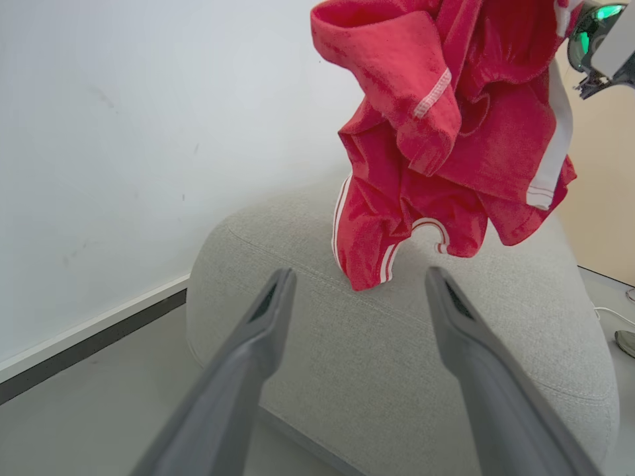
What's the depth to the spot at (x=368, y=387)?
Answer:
It's about 31.4 cm away.
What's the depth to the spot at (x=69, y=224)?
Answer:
It's about 50.8 cm away.
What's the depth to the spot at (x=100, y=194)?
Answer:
It's about 53.3 cm away.
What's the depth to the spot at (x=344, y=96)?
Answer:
It's about 104.5 cm away.
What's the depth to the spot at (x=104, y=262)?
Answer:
It's about 57.7 cm away.
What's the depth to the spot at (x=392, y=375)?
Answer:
It's about 30.4 cm away.
